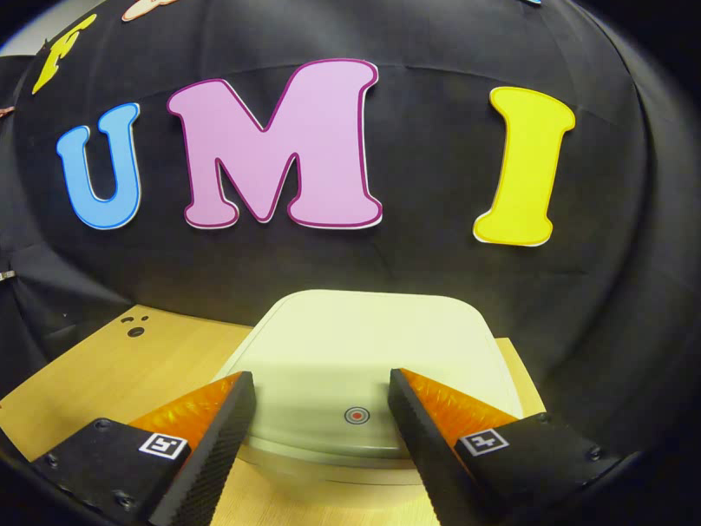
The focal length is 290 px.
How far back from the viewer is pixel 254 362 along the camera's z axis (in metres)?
0.179

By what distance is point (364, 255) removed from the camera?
0.459m

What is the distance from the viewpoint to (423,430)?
0.298ft

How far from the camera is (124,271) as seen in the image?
21.89 inches

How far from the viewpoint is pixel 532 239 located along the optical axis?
15.93 inches

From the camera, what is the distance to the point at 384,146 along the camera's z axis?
35.4cm

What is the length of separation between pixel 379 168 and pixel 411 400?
34.1 cm

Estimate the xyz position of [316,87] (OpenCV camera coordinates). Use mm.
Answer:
(-39, -276, 313)

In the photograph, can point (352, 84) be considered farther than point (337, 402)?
Yes

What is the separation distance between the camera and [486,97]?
0.965ft

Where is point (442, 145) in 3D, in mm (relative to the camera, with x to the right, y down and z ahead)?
(134, -184, 345)

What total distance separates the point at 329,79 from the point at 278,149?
0.460 ft

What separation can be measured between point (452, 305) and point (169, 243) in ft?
1.727

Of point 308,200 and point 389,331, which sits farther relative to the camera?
point 308,200

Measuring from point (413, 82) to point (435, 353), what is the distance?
0.370 meters

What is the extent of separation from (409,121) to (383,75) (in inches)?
3.33

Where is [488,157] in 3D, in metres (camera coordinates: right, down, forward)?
(0.205, -0.170, 0.343)

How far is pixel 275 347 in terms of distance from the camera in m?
0.199

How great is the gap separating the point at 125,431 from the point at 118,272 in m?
0.748

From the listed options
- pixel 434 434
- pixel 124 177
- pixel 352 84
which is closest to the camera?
pixel 434 434

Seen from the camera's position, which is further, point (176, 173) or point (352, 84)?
point (176, 173)

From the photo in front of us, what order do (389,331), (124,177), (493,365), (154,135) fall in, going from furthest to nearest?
(124,177) > (154,135) > (389,331) > (493,365)

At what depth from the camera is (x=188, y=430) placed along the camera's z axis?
0.240 ft
